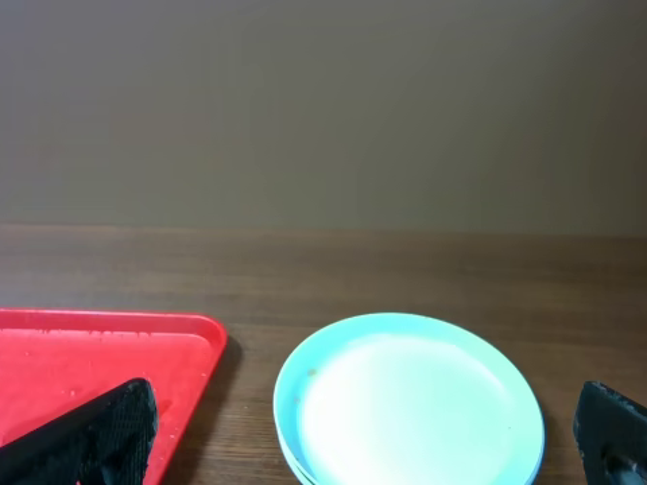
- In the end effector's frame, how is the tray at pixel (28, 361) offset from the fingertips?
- Left 29 cm, then down 18 cm, then forward 22 cm
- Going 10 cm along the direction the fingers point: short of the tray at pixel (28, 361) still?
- Yes
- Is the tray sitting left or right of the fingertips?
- Left
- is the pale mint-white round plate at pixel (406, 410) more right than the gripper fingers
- Yes
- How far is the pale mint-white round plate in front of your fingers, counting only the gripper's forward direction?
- 17 cm
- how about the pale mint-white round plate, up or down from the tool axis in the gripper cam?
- Down
